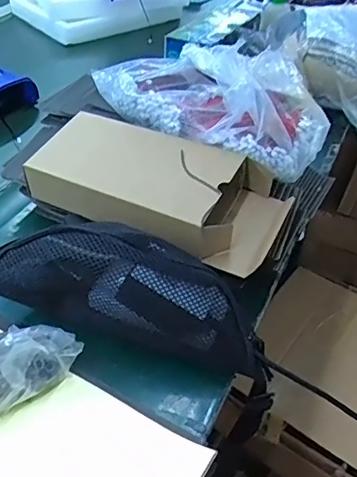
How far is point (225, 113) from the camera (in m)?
0.577
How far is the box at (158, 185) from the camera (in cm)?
58.5
